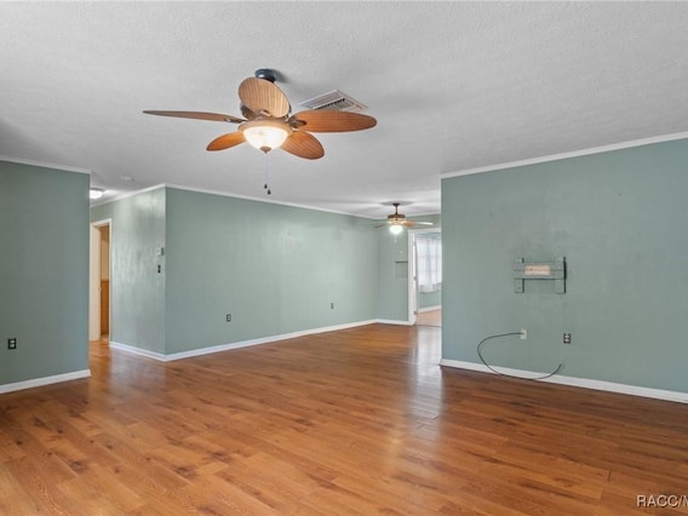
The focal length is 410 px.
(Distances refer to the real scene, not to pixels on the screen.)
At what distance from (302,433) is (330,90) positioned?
97.2 inches

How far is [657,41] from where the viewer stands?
7.18 ft

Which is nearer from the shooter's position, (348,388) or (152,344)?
(348,388)

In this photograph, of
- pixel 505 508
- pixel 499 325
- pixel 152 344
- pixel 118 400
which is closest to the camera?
pixel 505 508

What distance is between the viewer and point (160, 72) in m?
2.44

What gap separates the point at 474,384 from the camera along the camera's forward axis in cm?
440

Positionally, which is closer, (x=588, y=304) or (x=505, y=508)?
(x=505, y=508)

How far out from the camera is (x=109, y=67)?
7.83 feet

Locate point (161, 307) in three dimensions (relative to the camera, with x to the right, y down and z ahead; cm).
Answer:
(-251, 68, 568)

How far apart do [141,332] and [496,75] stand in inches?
224

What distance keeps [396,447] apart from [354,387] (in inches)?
59.4

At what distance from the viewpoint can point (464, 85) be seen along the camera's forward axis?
2.70 meters

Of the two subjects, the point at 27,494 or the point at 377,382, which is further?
the point at 377,382

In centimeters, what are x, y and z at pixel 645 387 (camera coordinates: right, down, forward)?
(285, 122, 396)

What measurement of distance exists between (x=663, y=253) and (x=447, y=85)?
2.82 metres

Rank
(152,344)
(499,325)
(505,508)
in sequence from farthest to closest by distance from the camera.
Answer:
(152,344), (499,325), (505,508)

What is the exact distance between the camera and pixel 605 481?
2409 millimetres

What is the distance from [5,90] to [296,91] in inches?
75.4

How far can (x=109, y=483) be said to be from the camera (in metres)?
2.40

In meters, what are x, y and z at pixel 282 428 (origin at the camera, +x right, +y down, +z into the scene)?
(-0.48, 1.33, 3.24)

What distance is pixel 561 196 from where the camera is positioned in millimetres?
4458

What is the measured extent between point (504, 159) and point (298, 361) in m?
3.56

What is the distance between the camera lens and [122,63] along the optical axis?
2342 mm
